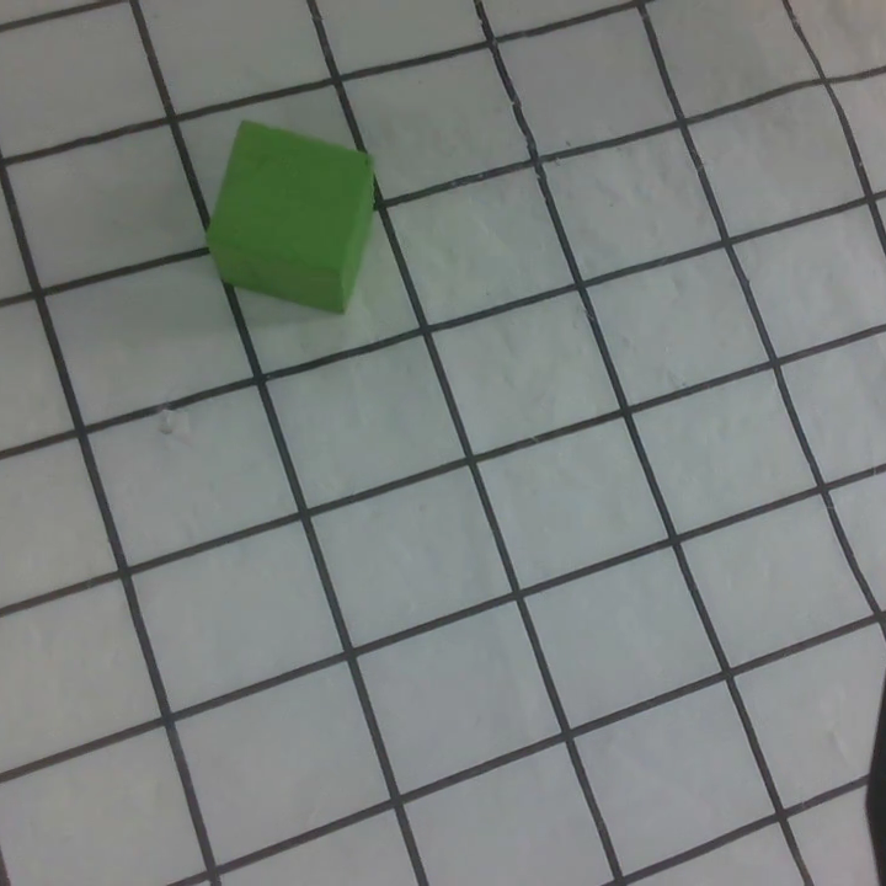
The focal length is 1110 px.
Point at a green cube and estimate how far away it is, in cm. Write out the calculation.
Pixel: (289, 214)
Opposite edges: (271, 296), (316, 137)
Apparent span = sqrt((316 - 271)^2 + (296 - 137)^2) = 165 px
Actual span: about 4.6 cm
Depth = focal length * actual span / apparent span = 1110 * 4.6 / 165 = 30.9 cm
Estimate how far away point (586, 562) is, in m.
0.31
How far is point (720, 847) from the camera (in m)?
0.30
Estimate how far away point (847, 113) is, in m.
0.36
